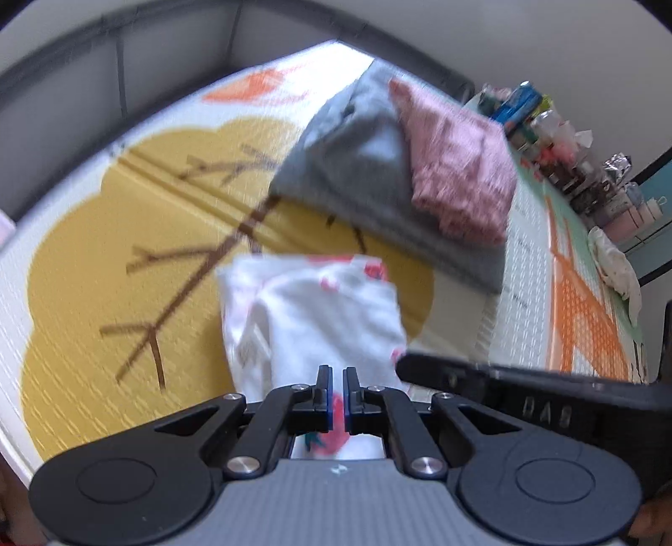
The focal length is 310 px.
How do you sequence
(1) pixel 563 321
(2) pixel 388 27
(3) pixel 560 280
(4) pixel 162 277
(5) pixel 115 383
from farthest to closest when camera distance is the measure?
(2) pixel 388 27, (3) pixel 560 280, (1) pixel 563 321, (4) pixel 162 277, (5) pixel 115 383

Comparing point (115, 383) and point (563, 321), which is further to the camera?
point (563, 321)

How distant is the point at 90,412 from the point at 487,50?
62.17 inches

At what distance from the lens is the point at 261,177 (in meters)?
0.300

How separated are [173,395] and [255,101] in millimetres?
395

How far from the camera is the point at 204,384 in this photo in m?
0.194

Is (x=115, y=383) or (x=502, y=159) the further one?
(x=502, y=159)

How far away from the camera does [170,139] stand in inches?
11.83

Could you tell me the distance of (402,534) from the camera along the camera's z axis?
0.039 m

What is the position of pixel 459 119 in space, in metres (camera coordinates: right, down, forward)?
(0.151, -0.214, 0.319)

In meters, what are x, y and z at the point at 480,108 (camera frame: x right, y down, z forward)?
(0.371, -0.478, 0.644)

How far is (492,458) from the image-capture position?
0.056 meters

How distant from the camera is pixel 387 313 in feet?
0.722

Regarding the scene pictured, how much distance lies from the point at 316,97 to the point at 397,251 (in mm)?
310

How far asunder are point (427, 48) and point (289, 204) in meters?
1.325

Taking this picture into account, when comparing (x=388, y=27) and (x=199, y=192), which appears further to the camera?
(x=388, y=27)

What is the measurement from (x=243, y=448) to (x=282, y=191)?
0.253 metres

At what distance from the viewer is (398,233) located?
289mm

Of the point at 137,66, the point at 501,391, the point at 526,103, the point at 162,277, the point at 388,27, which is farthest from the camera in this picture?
the point at 388,27

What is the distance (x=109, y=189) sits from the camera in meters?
0.248

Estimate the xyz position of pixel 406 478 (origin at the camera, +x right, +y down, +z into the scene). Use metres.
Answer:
(0.014, 0.037, 0.054)

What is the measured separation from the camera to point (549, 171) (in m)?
0.628

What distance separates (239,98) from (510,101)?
0.586 metres
